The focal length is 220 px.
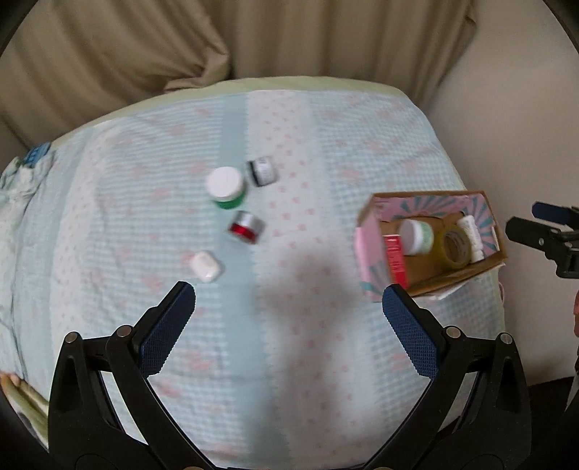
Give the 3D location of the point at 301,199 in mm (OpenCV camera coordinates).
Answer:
(28, -56, 481)

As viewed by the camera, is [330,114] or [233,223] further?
[330,114]

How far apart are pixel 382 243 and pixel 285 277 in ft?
0.615

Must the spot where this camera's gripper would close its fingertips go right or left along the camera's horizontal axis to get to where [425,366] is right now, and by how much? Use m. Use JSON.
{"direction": "right", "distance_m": 0.055}

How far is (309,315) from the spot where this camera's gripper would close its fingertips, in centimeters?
28.4

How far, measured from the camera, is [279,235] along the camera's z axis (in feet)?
1.458

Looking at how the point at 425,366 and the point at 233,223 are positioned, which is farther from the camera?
the point at 233,223

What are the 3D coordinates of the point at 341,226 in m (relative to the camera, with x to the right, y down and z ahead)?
(0.111, 0.004, 0.459)

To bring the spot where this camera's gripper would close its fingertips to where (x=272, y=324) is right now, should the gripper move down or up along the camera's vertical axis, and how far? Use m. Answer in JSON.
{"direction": "down", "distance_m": 0.144}

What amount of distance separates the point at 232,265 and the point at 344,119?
507 mm

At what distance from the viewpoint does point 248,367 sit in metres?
0.333

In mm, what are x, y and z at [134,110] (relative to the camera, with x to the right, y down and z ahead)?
(-581, -434, 607)

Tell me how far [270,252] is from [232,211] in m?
0.123

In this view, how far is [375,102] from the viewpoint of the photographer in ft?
2.089

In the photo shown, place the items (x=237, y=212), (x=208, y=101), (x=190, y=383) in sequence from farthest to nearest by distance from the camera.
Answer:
(x=208, y=101) > (x=237, y=212) > (x=190, y=383)

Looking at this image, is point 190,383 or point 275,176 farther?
point 275,176

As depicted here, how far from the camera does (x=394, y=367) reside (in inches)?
13.17

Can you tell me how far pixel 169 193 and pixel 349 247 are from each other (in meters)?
0.426

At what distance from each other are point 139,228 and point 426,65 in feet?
3.735

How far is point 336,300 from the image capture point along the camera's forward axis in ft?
1.293

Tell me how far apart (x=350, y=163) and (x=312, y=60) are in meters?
0.430

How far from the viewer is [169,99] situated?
628 millimetres

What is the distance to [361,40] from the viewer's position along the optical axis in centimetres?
53.7

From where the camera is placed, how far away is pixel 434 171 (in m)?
0.524

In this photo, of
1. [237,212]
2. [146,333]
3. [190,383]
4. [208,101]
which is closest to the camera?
[146,333]

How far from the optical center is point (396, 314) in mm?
93

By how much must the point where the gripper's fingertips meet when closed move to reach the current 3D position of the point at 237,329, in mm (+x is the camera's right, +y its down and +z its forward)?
(-92, 154, 232)
